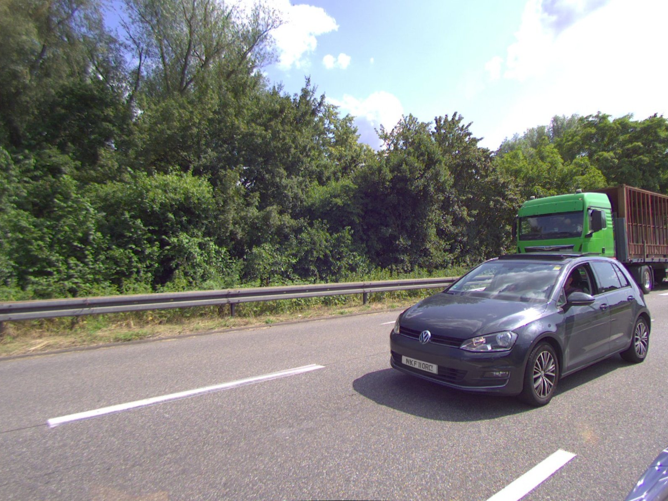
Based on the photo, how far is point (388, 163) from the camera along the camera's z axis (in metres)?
17.5

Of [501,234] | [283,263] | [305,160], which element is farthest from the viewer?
[501,234]

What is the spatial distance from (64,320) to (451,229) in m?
16.5

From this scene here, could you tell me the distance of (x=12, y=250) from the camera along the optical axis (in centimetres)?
1093

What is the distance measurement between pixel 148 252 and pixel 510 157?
26892mm

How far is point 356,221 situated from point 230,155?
228 inches

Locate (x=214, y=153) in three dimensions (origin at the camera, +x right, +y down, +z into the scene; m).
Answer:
(-4.76, -3.73, 16.60)

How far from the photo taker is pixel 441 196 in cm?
1967

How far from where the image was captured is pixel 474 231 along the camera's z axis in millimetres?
21019

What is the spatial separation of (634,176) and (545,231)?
27.2 metres

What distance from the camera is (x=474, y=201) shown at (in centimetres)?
2143

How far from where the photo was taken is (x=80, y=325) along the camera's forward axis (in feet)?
26.4

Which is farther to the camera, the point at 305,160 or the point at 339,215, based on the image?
the point at 305,160

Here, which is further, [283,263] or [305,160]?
[305,160]

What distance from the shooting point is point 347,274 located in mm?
14959

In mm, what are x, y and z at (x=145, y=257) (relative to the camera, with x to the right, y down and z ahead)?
(-5287, 188, 11755)

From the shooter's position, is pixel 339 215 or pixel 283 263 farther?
pixel 339 215

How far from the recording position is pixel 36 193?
16.9 meters

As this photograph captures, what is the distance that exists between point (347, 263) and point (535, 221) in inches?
283

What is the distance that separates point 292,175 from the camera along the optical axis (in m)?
21.0

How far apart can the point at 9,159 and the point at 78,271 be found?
1127 cm

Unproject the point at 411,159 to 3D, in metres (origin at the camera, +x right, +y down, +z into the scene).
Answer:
(3.12, -3.50, 16.45)

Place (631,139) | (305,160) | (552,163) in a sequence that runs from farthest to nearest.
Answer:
(631,139) → (552,163) → (305,160)
